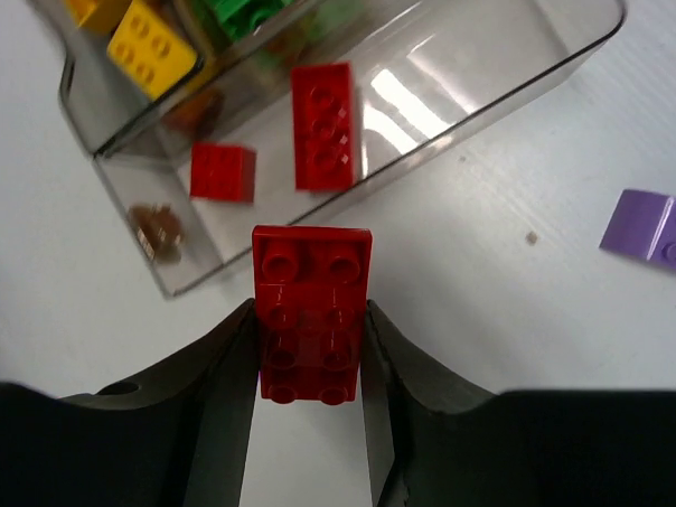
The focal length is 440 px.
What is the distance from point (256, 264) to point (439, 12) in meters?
0.185

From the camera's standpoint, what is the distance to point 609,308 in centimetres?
22.9

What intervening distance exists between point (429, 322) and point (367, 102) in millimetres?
129

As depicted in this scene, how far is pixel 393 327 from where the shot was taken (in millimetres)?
117

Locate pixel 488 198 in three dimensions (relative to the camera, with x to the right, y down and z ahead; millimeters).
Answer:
(81, -29, 237)

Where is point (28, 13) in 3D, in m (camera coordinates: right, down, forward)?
(-0.205, -0.159, 0.287)

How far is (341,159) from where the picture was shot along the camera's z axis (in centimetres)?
22.6

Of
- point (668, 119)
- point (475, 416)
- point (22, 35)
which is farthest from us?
point (22, 35)

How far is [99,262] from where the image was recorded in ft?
0.962

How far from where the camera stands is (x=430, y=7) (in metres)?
0.234

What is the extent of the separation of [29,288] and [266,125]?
212 millimetres

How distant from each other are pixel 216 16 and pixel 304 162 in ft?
0.269

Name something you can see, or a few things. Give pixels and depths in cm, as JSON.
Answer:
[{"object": "red brick", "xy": [310, 311], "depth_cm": 13.2}, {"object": "light purple brick", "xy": [649, 226], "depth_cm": 20.7}]

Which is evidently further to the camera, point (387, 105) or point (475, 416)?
point (387, 105)

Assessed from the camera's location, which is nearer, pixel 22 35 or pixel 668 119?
pixel 668 119

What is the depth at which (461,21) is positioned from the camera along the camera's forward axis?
23.2 centimetres

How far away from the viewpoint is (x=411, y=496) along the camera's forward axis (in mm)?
67

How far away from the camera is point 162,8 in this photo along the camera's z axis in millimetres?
230
